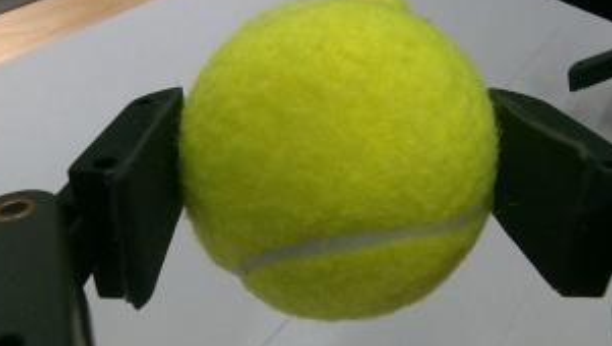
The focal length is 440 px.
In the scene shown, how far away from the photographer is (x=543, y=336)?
0.246 metres

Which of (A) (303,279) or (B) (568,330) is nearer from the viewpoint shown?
(A) (303,279)

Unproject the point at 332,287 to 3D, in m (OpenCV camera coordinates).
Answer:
(0.005, 0.022, 0.084)

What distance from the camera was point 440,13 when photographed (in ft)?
1.481

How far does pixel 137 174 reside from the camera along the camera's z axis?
0.079 m

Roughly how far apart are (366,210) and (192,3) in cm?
40.1

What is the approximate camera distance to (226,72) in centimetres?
8.5

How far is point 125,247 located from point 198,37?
341mm

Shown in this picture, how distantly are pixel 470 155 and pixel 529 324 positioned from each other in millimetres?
212

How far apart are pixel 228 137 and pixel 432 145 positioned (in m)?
0.037

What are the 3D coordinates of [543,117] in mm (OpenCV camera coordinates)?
(50, -12, 91)

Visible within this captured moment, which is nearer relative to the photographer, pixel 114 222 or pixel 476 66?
pixel 114 222

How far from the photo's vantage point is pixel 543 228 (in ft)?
0.287

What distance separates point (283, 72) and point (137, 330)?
0.644 ft

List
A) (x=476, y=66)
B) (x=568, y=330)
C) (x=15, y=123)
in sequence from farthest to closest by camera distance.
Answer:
(x=476, y=66)
(x=15, y=123)
(x=568, y=330)

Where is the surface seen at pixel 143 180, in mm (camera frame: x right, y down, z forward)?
(-30, 1, 82)

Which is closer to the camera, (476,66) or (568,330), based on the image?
(568,330)

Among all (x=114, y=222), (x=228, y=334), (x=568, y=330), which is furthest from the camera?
(x=568, y=330)

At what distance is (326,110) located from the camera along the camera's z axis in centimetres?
7.7

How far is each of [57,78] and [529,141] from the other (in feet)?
1.152

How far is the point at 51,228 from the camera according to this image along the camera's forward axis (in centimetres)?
6.8

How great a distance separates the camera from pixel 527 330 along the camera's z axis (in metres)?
0.248

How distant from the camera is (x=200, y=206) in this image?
0.092 metres
